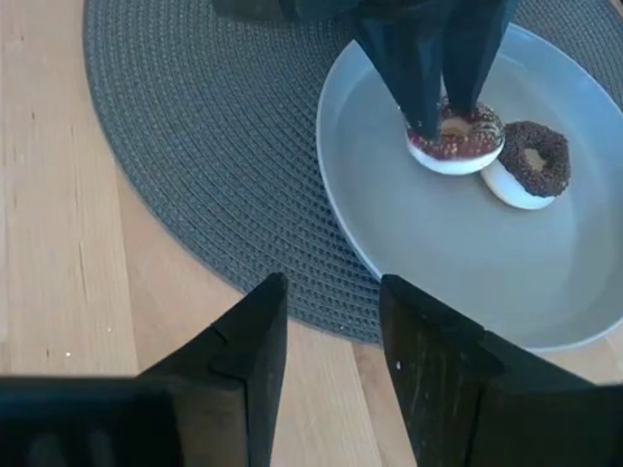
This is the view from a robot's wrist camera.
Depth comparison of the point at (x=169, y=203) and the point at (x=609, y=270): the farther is the point at (x=609, y=270).
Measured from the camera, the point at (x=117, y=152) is 0.20 metres away.
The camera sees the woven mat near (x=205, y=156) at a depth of 0.21 metres.
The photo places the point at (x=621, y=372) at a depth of 0.23 metres.
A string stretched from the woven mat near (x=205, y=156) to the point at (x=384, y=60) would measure 0.09 metres.
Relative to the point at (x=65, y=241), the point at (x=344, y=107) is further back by 0.05 metres.
